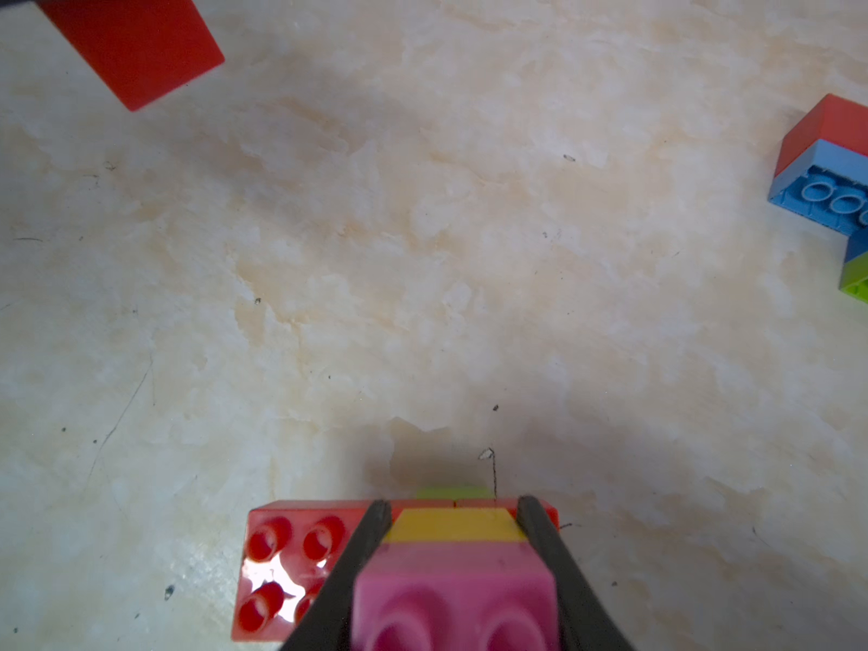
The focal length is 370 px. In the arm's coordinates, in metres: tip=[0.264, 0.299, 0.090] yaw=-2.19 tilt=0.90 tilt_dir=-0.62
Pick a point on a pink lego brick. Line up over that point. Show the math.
Pink lego brick: at (438, 595)
Where the gripper would land: (457, 521)
Offset right in the image ≈ -0.002 m
Offset up in the image ≈ -0.008 m
Image right, in the arm's axes = (cos(yaw), sin(yaw)) = (cos(-2.19), sin(-2.19)) = (-0.580, -0.814)
Image up, in the arm's axes = (-sin(yaw), cos(yaw)) = (0.814, -0.580)
Move = offset right × image right + offset up × image up = -0.002 × (-0.580, -0.814) + (-0.008) × (0.814, -0.580) = (-0.005, 0.006) m
Goal = tip + move = (0.264, 0.299) + (-0.005, 0.006) = (0.259, 0.305) m
Distance to move = √((-0.005)² + 0.006²) = 0.008 m
Lined up before the move (within 0.02 m)? 0.008 < 0.02, so yes
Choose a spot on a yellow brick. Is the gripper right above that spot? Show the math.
Yellow brick: at (423, 525)
Where the gripper would land: (457, 521)
Offset right in the image ≈ -0.007 m
Offset up in the image ≈ 0.000 m
Image right, in the arm's axes = (cos(yaw), sin(yaw)) = (cos(-2.19), sin(-2.19)) = (-0.580, -0.814)
Image up, in the arm's axes = (-sin(yaw), cos(yaw)) = (0.814, -0.580)
Move = offset right × image right + offset up × image up = -0.007 × (-0.580, -0.814) + 0.000 × (0.814, -0.580) = (0.004, 0.006) m
Goal = tip + move = (0.264, 0.299) + (0.004, 0.006) = (0.268, 0.305) m
Distance to move = √(0.004² + 0.006²) = 0.007 m
Lined up (within 0.02 m)? 0.007 < 0.02, so yes
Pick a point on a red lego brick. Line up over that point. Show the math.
Red lego brick: at (148, 46)
Where the gripper would land: (457, 521)
Offset right in the image ≈ -0.087 m
Offset up in the image ≈ 0.111 m
Image right, in the arm's axes = (cos(yaw), sin(yaw)) = (cos(-2.19), sin(-2.19)) = (-0.580, -0.814)
Image up, in the arm's axes = (-sin(yaw), cos(yaw)) = (0.814, -0.580)
Move = offset right × image right + offset up × image up = -0.087 × (-0.580, -0.814) + 0.111 × (0.814, -0.580) = (0.141, 0.006) m
Goal = tip + move = (0.264, 0.299) + (0.141, 0.006) = (0.405, 0.305) m
Distance to move = √(0.141² + 0.006²) = 0.141 m
Lined up before the move (within 0.02 m)? 0.141 ≥ 0.02, so no
